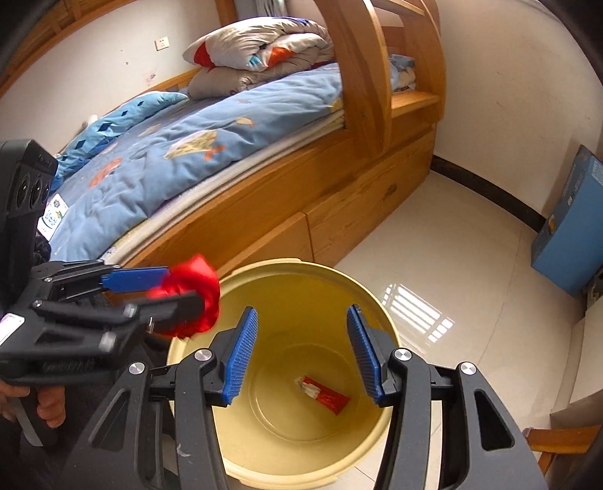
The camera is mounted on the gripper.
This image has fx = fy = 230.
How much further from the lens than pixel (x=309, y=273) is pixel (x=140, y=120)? Approximately 606 millimetres
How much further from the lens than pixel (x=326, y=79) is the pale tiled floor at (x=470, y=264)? Approximately 136 millimetres
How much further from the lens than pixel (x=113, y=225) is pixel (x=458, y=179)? Approximately 523 millimetres
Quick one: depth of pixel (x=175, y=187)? Approximately 294 millimetres
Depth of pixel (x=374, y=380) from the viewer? Approximately 69 millimetres
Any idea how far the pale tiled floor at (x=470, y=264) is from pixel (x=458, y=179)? Approximately 443 millimetres
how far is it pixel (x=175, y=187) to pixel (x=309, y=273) Approximately 231 millimetres
